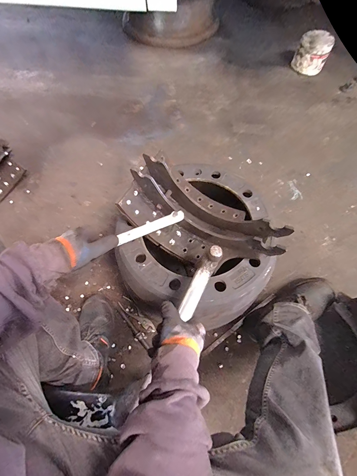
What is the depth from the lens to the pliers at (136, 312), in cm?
75.5
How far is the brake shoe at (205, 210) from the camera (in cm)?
58.8
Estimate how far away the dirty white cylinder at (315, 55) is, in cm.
128.4
